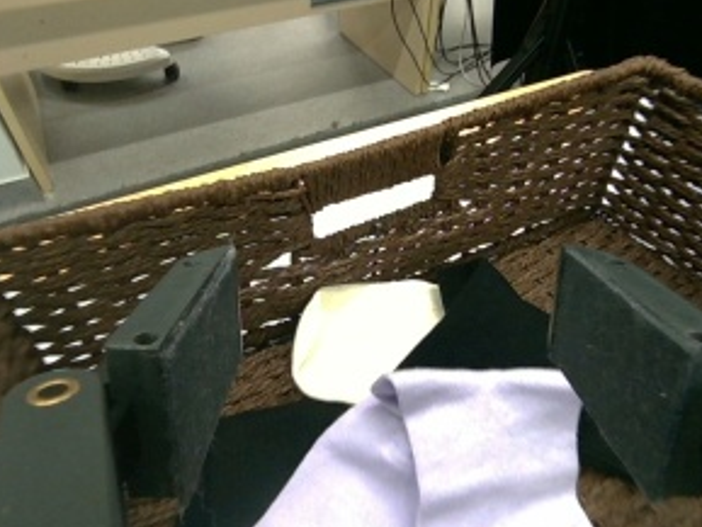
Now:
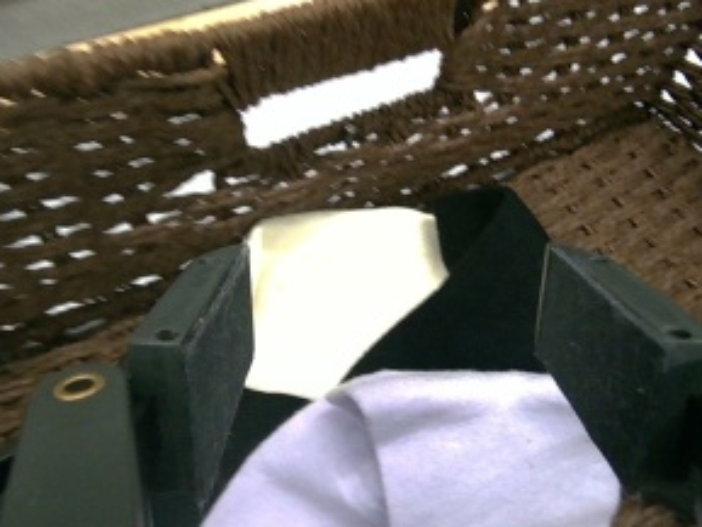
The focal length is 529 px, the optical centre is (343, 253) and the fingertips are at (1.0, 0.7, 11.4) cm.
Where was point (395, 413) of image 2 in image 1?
[415, 390]
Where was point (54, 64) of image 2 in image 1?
[217, 187]
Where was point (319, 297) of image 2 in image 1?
[360, 338]
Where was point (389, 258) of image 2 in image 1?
[408, 312]
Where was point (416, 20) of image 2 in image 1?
[416, 157]
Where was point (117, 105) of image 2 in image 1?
[244, 210]
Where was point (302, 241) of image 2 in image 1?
[347, 302]
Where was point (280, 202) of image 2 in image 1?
[333, 274]
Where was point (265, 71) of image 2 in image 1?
[327, 189]
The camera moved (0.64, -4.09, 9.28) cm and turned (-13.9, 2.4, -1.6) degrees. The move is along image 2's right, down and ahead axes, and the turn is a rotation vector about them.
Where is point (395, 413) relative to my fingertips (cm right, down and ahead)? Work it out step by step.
Same point in image 1: (415, 390)
Lens distortion: small
Corrected for the turn = (415, 390) rotated by (13.9, -2.4, 1.6) degrees = (389, 260)
Parallax in y = 260 - 413 = -153 px
Pixels from centre = 260 - 253 = 7 px
Depth = (focal length × move down - pixels from centre × move ahead) / parallax = (529 × (-4.09) - 7 × 9.28) / (-153) = (-2163.61 - 64.96) / (-153) = -2228.57 / (-153) = 14.6 cm
Right of the camera = (x - centre x) × depth / focal length = (395 - 343) × 14.6 / 529 = 1.4 cm
Down from the camera = (y - centre y) × depth / focal length = (413 - 253) × 14.6 / 529 = 4.4 cm
Offset = (right, down, depth) - fingertips = (1.4, 4.4, 14.6) - (1.0, 0.7, 11.4) = (0.4, 3.7, 3.2) cm
If I closed now, would that point be between the fingertips? no
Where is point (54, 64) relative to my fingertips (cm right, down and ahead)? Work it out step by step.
Same point in image 1: (217, 187)
Lens distortion: small
Corrected for the turn = (217, 187) rotated by (13.9, -2.4, 1.6) degrees = (188, 44)
Parallax in x = 188 - 54 = 134 px
Pixels from centre = 188 - 343 = -155 px
Depth = (focal length × move right - pixels from centre × move ahead) / parallax = (529 × 0.64 - (-155) × 9.28) / 134 = (338.56 - (-1438.4)) / 134 = 1776.96 / 134 = 13.3 cm
Right of the camera = (x - centre x) × depth / focal length = (54 - 343) × 13.3 / 529 = -7.3 cm
Down from the camera = (y - centre y) × depth / focal length = (64 - 253) × 13.3 / 529 = -4.8 cm
Offset = (right, down, depth) - fingertips = (-7.3, -4.8, 13.3) - (1.0, 0.7, 11.4) = (-8.3, -5.5, 1.9) cm
If I closed now, would that point be between the fingertips? no
